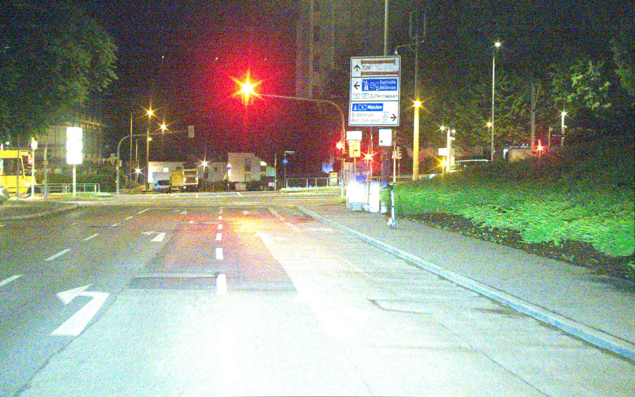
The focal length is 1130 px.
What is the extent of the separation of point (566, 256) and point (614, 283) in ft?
14.6

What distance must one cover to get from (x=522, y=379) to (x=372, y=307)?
183 inches

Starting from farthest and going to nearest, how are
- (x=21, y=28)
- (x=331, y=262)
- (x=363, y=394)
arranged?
(x=21, y=28) → (x=331, y=262) → (x=363, y=394)

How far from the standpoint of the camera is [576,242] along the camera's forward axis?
21.2 metres

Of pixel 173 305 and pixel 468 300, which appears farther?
pixel 468 300

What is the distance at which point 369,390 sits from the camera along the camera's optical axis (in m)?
7.99

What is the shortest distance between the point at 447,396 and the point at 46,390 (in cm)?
279

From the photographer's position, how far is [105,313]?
12019mm

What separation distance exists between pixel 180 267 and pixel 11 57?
2119 centimetres

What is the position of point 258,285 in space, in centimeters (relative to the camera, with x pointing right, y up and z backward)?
(-77, -123, -1547)

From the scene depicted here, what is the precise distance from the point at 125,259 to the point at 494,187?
14762 millimetres

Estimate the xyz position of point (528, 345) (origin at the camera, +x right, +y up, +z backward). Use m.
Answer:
(2.01, -1.41, -10.71)

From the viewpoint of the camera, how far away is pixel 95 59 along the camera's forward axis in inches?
1533

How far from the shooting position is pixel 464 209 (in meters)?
32.9

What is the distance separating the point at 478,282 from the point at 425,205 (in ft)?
68.1

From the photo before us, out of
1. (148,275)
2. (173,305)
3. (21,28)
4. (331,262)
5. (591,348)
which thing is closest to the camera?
(591,348)

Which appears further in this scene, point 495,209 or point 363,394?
point 495,209

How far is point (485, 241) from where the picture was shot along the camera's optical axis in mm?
24619

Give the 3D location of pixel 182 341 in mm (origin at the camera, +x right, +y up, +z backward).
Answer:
(-1197, -1318, -10216)

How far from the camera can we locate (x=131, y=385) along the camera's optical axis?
8.08 m

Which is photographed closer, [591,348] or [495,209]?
[591,348]

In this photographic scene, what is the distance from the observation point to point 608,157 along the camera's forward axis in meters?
30.9

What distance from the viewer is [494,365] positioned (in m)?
9.40
